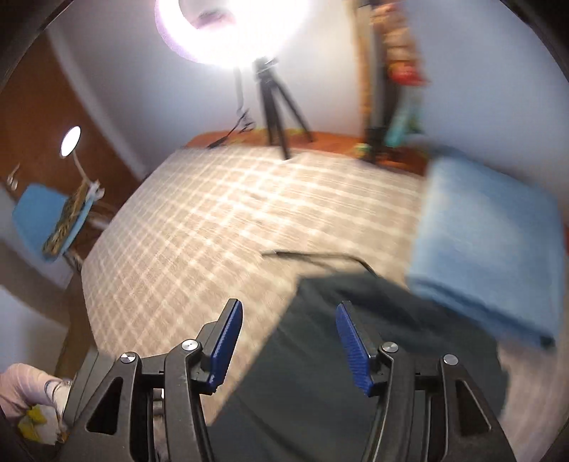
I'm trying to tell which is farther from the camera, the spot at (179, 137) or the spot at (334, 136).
the spot at (179, 137)
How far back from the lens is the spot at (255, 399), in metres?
~0.158 meters
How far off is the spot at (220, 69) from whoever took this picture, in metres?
~0.373 meters
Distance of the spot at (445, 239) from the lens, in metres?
~0.198 meters
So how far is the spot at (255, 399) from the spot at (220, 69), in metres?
~0.606 meters
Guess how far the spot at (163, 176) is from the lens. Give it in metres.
~0.551 meters
